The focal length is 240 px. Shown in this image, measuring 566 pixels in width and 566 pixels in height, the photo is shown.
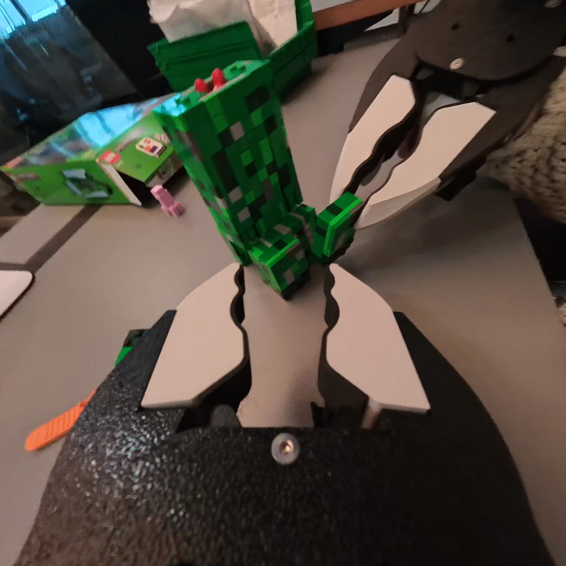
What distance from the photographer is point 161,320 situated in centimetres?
8.7

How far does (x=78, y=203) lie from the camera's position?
433 mm

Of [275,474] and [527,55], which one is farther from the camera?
[527,55]

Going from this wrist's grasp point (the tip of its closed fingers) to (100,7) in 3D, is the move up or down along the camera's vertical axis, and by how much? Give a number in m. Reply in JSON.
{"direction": "up", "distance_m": 1.071}

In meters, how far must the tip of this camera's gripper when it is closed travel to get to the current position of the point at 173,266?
0.184

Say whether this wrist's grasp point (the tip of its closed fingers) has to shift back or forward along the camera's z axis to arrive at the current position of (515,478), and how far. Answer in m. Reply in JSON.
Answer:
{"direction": "back", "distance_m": 0.095}

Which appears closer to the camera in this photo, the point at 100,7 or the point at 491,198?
the point at 491,198

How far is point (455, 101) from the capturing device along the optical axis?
15.2 centimetres

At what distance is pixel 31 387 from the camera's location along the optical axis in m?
0.223

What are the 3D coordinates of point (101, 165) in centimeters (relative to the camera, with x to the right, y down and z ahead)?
(-25.0, -16.2, 32.8)

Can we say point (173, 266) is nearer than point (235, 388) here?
No

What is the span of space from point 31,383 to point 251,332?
0.220 m

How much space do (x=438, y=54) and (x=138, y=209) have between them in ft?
1.298

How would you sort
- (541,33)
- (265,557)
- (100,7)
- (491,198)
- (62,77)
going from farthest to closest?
1. (62,77)
2. (100,7)
3. (491,198)
4. (541,33)
5. (265,557)

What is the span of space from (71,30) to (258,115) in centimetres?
434.1

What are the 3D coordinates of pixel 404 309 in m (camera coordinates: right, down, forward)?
(0.093, 0.020, 0.182)

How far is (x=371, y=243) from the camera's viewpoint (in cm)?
22.6

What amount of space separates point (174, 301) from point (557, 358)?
29.5 cm

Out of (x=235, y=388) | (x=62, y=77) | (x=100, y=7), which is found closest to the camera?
(x=235, y=388)

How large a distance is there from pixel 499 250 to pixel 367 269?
4.02 inches

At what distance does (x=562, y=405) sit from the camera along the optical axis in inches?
5.14

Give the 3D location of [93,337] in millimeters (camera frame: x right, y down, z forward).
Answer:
(-192, 55, 241)

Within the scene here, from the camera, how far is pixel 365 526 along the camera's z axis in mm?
40

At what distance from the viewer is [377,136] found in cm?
15.9

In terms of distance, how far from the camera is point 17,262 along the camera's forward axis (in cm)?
36.8

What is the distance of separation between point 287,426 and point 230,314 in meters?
0.108

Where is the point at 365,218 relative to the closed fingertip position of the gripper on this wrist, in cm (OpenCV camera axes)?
(5.6, -3.5, 1.8)
